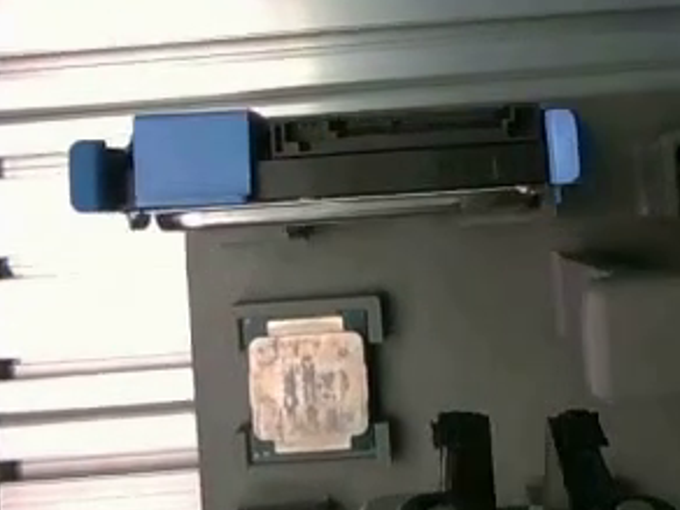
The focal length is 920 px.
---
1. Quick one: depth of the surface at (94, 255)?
Approx. 0.376m.
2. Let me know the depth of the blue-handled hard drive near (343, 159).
Approx. 0.208m.
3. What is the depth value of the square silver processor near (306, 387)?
Approx. 0.347m.
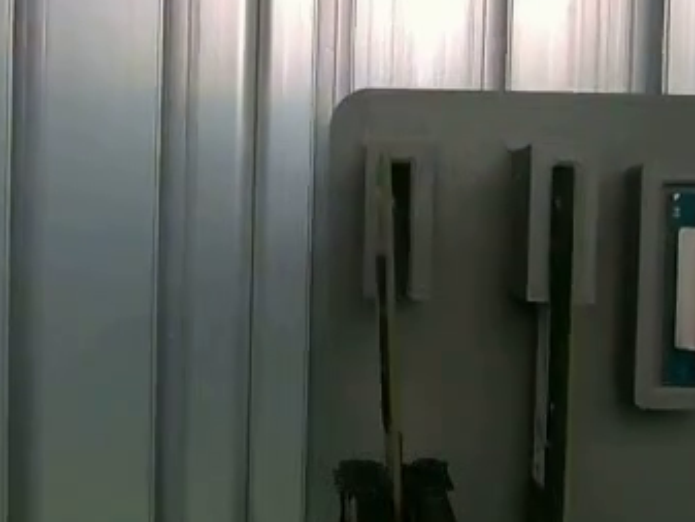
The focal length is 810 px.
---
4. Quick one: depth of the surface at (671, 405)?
Approx. 0.192m.
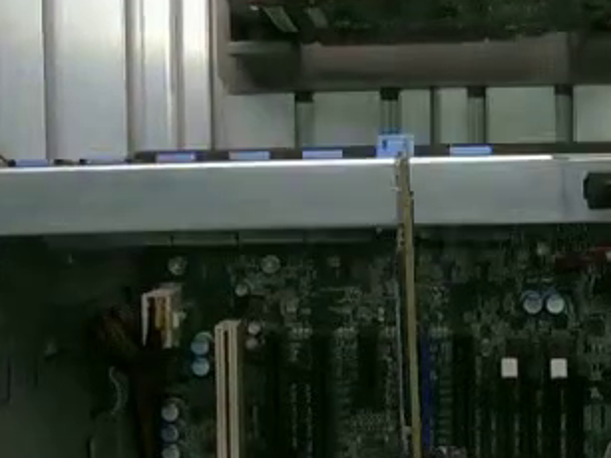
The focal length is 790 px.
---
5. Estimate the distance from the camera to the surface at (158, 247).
Approx. 0.359m.
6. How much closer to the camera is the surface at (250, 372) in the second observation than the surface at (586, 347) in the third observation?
0.123m.
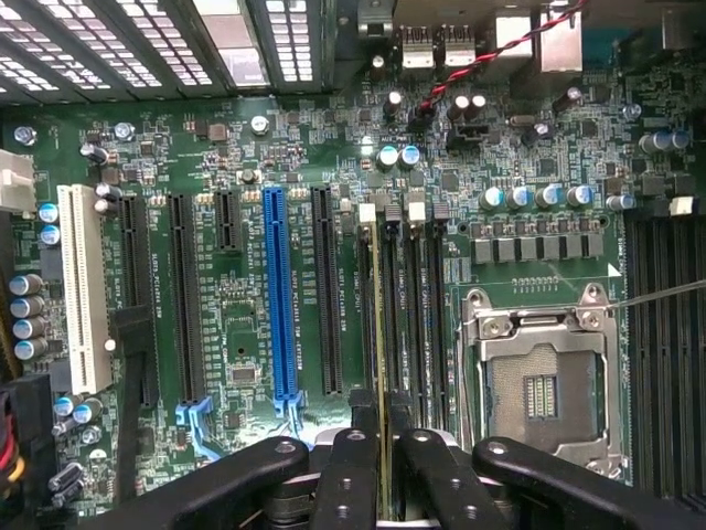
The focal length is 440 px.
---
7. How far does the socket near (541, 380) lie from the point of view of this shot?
Approx. 0.199m.
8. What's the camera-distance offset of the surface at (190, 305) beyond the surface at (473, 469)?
Approx. 0.093m.
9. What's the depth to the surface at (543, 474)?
Approx. 0.089m.
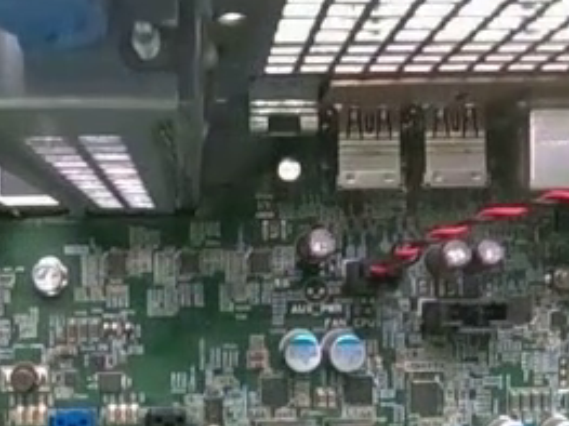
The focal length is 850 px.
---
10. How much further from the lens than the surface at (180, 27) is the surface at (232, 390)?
Approx. 0.104m.
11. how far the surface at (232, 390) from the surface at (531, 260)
Approx. 0.074m.
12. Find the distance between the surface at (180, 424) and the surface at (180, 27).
Approx. 0.115m.
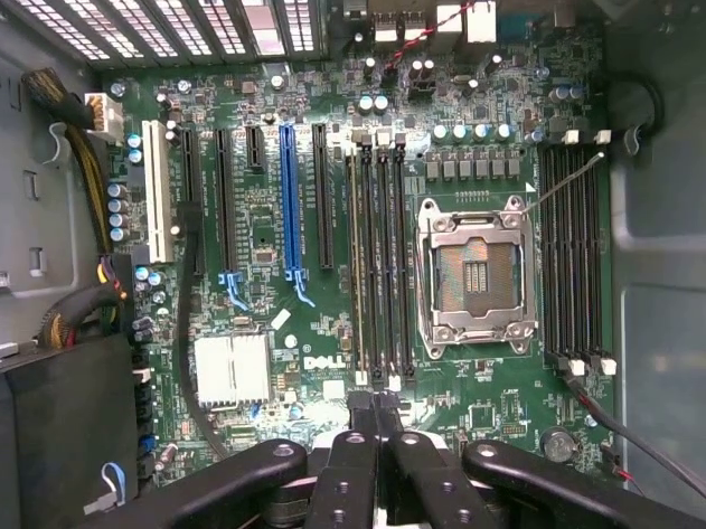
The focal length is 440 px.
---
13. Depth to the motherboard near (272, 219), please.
Approx. 0.282m.
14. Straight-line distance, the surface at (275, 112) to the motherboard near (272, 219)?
Approx. 0.069m.
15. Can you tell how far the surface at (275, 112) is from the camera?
Approx. 0.281m.
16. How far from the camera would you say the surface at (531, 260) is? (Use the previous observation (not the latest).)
Approx. 0.197m.
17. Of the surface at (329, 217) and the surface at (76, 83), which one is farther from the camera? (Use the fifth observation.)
The surface at (329, 217).
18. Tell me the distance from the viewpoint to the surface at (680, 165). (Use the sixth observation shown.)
Approx. 0.237m.
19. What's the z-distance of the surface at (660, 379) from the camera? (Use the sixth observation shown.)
Approx. 0.254m.
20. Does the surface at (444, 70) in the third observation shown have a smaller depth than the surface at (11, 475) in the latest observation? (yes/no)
No.
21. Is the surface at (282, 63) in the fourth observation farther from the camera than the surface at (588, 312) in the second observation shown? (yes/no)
No.
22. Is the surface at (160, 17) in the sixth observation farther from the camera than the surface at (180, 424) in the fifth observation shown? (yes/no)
Yes.
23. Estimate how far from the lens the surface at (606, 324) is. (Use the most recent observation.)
Approx. 0.289m.
